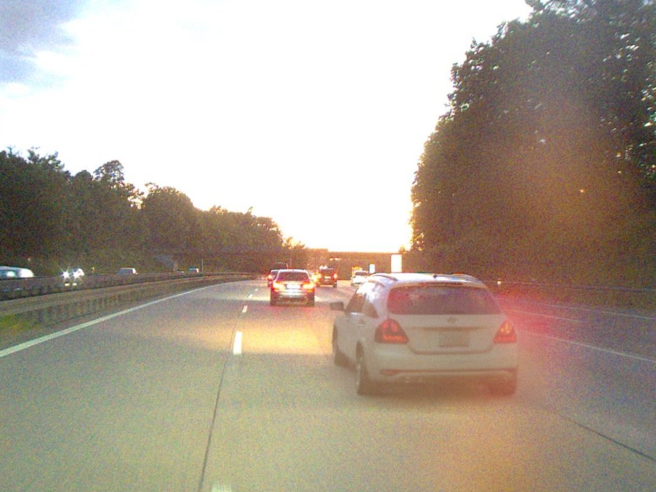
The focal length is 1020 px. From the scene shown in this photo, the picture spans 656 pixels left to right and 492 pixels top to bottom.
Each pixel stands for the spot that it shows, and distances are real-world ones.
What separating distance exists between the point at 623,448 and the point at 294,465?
3058mm

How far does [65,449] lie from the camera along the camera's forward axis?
8.20 m

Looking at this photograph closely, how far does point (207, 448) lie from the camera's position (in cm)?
846

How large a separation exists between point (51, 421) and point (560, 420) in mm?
5083

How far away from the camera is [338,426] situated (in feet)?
32.2

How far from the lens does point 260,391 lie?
12.5m

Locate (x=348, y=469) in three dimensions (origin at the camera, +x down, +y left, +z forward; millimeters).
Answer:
(1628, -153, 7792)

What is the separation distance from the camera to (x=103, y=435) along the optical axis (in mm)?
8979

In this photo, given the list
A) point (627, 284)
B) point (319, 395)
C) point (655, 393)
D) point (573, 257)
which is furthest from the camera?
point (573, 257)

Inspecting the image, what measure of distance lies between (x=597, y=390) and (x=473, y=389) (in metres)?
3.81

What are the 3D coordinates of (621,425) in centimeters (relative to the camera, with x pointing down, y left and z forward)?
(169, -289, 1033)

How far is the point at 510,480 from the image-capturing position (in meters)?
7.52

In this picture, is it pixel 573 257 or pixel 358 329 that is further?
pixel 573 257

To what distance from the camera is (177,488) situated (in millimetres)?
6922

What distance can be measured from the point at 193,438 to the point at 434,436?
2338mm

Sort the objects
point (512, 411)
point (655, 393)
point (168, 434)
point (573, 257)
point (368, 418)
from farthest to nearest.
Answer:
point (573, 257)
point (655, 393)
point (512, 411)
point (368, 418)
point (168, 434)

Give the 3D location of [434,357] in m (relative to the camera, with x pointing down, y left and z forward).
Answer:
(1.04, -1.03, 10.09)

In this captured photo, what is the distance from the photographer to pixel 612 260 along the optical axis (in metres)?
66.8

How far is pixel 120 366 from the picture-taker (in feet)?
49.9

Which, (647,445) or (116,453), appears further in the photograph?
(647,445)

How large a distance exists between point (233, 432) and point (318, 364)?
6743 millimetres

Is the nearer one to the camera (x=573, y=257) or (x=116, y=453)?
(x=116, y=453)

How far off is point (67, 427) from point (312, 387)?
4182mm
